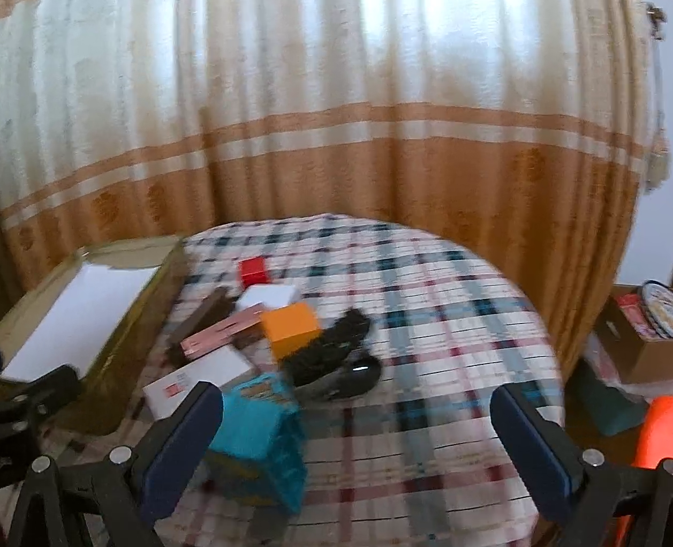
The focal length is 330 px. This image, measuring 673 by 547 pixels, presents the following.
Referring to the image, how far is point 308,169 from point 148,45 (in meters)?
0.45

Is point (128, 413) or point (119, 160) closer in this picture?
point (128, 413)

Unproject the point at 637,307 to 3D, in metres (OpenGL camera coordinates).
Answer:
(0.794, -0.078, -0.595)

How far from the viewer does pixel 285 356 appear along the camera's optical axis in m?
0.21

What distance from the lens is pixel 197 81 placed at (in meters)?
0.50

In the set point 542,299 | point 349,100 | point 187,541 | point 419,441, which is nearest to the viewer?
point 187,541

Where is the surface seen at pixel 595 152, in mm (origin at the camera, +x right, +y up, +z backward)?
(500, 248, -465)

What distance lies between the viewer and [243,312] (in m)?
0.25

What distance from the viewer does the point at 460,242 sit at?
2.188ft

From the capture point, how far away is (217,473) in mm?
128

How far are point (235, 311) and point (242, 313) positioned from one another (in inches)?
2.74

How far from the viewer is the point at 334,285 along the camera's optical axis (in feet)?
1.17

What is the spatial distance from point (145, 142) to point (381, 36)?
1.609 feet

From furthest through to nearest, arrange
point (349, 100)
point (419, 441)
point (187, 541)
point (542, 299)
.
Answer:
point (542, 299) > point (349, 100) > point (419, 441) > point (187, 541)

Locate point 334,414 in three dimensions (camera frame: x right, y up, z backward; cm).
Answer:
(-0.2, -9.2, -20.1)

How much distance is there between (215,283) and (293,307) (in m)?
0.18

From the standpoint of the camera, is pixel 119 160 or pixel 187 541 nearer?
pixel 187 541

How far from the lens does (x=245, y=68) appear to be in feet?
1.58

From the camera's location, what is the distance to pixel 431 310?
0.29 metres

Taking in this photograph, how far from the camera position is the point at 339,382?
8.07 inches

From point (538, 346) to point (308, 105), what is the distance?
1.618 ft

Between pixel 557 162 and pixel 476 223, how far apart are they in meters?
0.22

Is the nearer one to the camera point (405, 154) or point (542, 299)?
point (405, 154)
